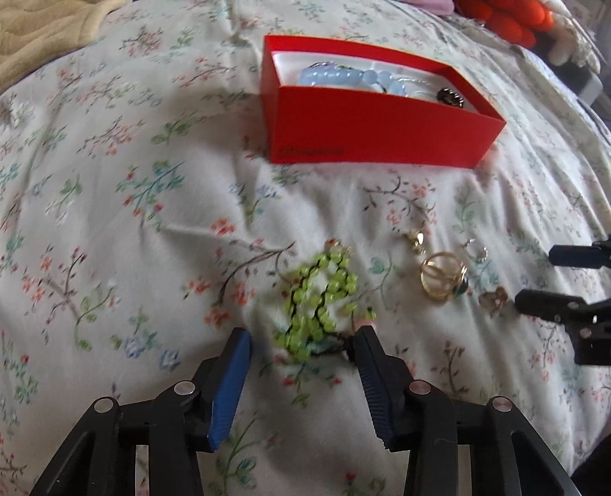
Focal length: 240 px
### Pixel (x=320, y=449) is how far from the camera? Give it in m.
0.099

### Give me the direct distance from pixel (x=383, y=229) to pixel (x=126, y=141). Give it in m.
0.189

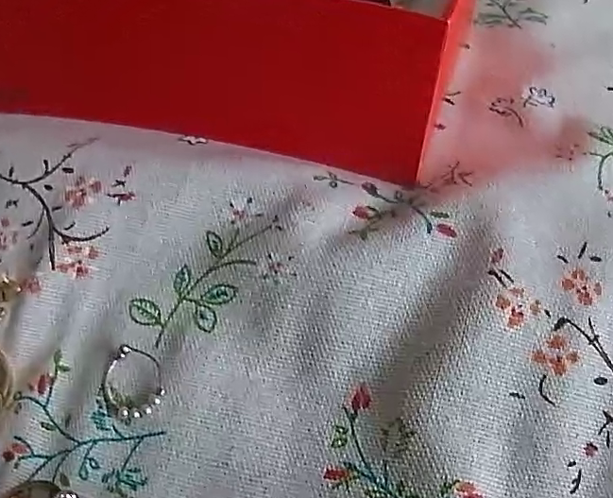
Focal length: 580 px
### Pixel (x=163, y=464) is how far from the camera? Give it in m.
0.123

### Give me the direct distance from pixel (x=184, y=487) to pixel (x=397, y=88). Give it in m.
0.106

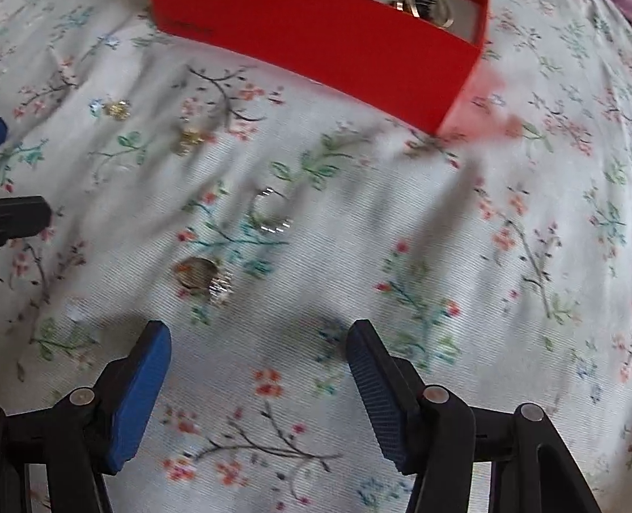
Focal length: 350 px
### Pixel (x=81, y=51) is how far from the camera? Give it in m.
0.152

### Give me the direct distance from pixel (x=512, y=232) to pixel (x=379, y=489). Give it in m.
0.119

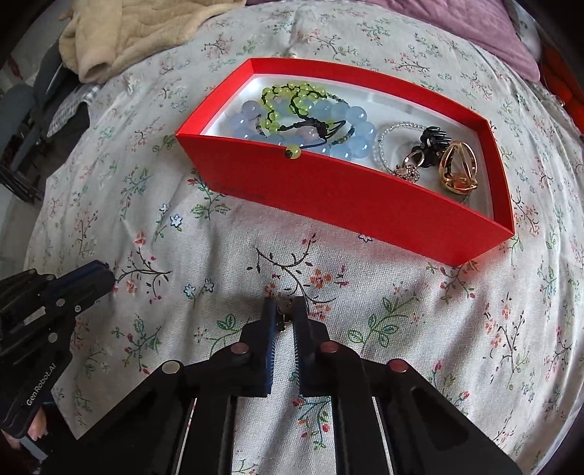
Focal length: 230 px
### Pixel (x=264, y=107) is how far from the camera? Give it in m.
0.112

### Give me the direct distance from pixel (x=346, y=325) to pixel (x=264, y=129). Give it in m.
0.115

